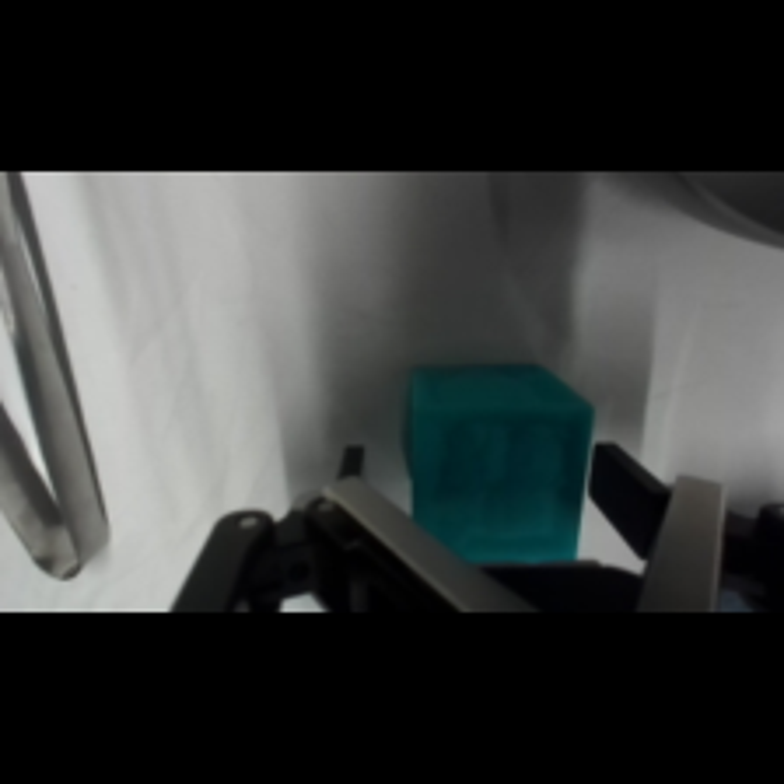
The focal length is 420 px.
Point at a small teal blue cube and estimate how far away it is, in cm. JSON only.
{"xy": [498, 460], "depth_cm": 13.8}
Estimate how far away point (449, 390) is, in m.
0.150
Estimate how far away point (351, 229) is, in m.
0.160
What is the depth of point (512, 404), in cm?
13.6
